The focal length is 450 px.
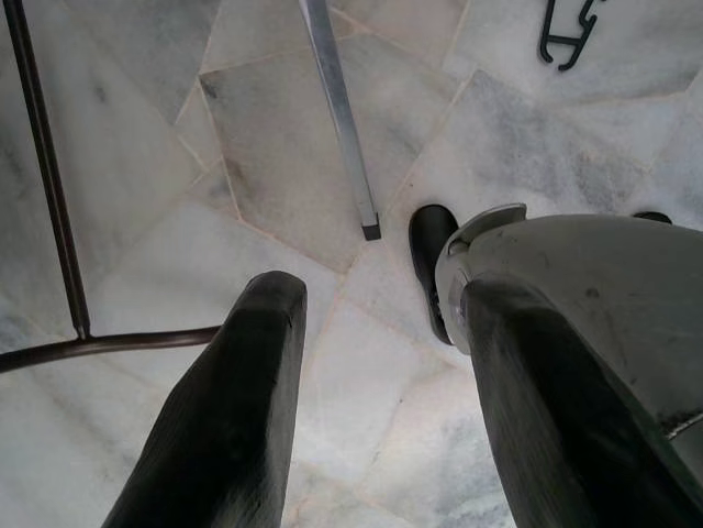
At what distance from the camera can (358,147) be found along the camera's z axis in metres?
0.479

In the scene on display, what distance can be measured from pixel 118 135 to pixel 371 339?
0.467 metres

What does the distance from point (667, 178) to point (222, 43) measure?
0.635m

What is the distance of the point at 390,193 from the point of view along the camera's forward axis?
2.035 feet

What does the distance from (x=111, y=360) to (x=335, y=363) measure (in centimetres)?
34.3

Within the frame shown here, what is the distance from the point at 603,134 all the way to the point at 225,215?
1.748 feet

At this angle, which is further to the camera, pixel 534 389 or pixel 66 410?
pixel 66 410

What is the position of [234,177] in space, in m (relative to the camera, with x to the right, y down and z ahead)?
(-0.172, -0.125, 0.632)

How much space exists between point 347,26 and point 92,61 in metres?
0.364

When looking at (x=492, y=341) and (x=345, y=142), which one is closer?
(x=492, y=341)

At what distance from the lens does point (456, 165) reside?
0.612 metres

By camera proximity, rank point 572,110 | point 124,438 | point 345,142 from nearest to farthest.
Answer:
1. point 345,142
2. point 572,110
3. point 124,438

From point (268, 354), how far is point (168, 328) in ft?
2.162

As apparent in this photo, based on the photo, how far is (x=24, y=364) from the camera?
19.55 inches

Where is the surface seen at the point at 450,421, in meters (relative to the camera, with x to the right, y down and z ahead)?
(0.139, 0.227, 0.650)

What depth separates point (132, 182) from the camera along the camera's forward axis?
2.109ft

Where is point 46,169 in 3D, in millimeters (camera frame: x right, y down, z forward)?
(-361, -112, 517)

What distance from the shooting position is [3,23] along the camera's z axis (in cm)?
62.3

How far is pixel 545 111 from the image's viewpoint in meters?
0.599

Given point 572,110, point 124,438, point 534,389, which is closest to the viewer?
point 534,389

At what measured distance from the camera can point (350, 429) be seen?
0.662 metres

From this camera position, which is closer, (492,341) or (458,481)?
(492,341)

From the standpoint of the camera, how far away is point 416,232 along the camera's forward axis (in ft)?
2.024
